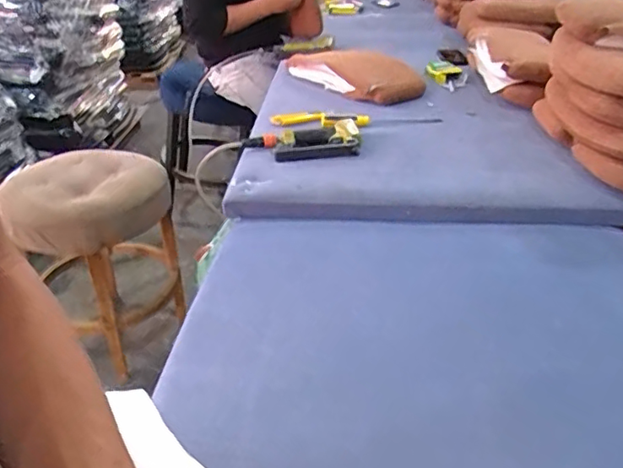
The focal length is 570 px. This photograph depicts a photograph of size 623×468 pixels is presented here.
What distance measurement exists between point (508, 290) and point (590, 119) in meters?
0.431

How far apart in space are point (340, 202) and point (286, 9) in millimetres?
1431

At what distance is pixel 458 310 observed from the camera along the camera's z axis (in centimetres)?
84.1

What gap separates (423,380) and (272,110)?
3.684 ft

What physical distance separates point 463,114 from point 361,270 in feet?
2.278

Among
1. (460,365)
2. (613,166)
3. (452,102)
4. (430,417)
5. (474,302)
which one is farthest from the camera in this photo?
(452,102)

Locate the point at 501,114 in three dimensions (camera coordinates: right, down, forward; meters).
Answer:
(0.478, -0.301, 1.428)

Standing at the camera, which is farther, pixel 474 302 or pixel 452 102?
pixel 452 102

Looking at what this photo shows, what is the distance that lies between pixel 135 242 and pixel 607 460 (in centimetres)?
163.9

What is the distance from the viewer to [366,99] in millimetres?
1512

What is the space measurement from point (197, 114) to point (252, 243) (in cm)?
147.6

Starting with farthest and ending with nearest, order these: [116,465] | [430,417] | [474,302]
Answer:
[474,302] > [430,417] > [116,465]

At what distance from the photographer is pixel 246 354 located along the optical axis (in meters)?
0.775

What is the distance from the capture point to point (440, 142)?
1.288m

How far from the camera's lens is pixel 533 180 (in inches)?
43.33

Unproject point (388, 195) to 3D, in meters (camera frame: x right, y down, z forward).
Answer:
(0.150, -0.075, 1.099)

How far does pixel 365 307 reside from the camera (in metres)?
0.874

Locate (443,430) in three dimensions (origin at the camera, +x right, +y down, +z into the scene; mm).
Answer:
(154, 228, 659)

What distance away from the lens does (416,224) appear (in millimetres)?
1031

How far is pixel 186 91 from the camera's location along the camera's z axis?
2.296 meters

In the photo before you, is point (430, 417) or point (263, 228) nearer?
point (430, 417)

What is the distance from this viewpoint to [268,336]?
80.7 cm

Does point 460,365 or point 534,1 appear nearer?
point 460,365
